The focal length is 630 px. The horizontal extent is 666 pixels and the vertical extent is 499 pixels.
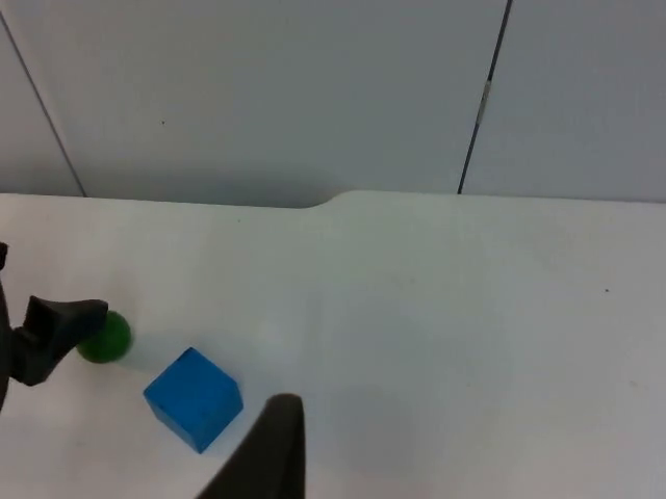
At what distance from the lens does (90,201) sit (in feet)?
2.173

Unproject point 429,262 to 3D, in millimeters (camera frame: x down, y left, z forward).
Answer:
(-5, -94, 614)

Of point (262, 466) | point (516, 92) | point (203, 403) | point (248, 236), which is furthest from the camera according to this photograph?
point (248, 236)

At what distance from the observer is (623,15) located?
1.556ft

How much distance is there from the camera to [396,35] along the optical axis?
1.653ft

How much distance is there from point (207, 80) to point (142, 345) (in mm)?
239

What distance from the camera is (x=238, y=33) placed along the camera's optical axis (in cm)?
51.3

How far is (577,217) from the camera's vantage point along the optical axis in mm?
650

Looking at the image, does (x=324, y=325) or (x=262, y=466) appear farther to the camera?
(x=324, y=325)

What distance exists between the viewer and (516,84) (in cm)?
53.8

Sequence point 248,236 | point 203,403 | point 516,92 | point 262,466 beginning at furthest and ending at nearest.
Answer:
1. point 248,236
2. point 516,92
3. point 203,403
4. point 262,466

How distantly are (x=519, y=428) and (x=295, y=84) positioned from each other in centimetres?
34.4

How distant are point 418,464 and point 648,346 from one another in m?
0.234

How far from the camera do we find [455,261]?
615 millimetres

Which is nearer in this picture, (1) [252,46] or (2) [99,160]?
(1) [252,46]

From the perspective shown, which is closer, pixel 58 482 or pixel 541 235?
pixel 58 482

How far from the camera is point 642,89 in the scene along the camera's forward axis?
0.535 m

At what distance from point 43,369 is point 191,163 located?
1.026 feet

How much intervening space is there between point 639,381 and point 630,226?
0.586ft

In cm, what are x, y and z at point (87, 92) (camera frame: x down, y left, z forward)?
(-15.9, 22.1, 57.9)

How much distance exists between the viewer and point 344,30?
503 millimetres

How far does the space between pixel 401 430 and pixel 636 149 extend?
1.124ft

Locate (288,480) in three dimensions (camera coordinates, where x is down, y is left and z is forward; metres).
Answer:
(0.029, 0.006, 0.087)
